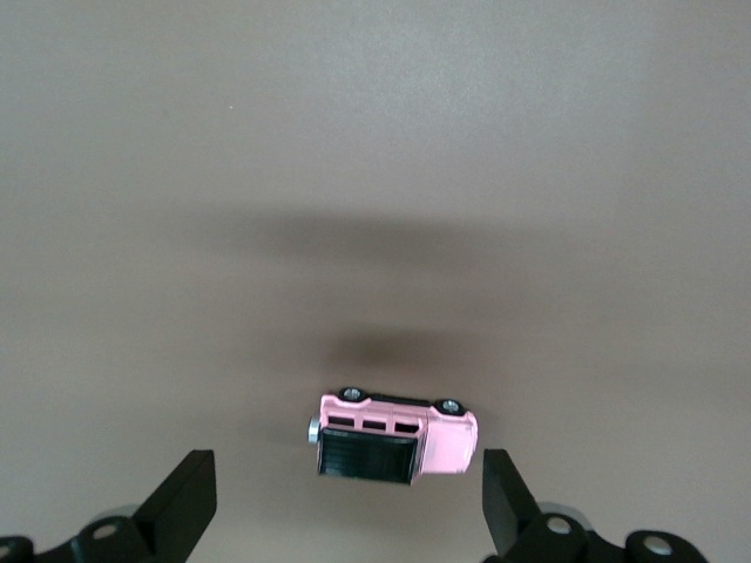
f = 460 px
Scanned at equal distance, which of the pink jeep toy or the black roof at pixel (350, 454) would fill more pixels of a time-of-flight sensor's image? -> the pink jeep toy
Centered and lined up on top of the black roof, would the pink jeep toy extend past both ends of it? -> yes
